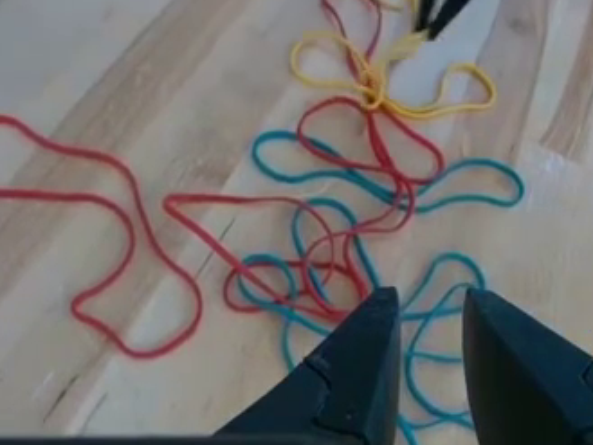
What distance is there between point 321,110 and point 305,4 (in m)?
0.081

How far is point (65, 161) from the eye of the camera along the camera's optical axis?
26.6 cm

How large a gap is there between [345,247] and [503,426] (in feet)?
0.631

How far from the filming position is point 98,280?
0.243m

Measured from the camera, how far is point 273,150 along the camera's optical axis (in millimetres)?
292

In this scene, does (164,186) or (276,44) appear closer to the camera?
(164,186)

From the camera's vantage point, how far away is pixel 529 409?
0.234 ft

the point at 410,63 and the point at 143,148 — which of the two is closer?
the point at 143,148

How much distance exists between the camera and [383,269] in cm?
27.2

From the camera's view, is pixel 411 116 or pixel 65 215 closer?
pixel 65 215

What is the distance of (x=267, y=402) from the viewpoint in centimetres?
6.5

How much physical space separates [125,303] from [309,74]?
0.514 feet

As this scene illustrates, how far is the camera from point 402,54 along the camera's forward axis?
35.0cm

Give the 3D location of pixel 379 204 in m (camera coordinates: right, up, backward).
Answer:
(0.042, 0.009, -0.290)

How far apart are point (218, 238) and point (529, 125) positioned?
8.05 inches

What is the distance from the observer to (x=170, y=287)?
24.8 cm

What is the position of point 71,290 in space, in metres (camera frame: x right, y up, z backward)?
(-0.084, -0.026, -0.239)
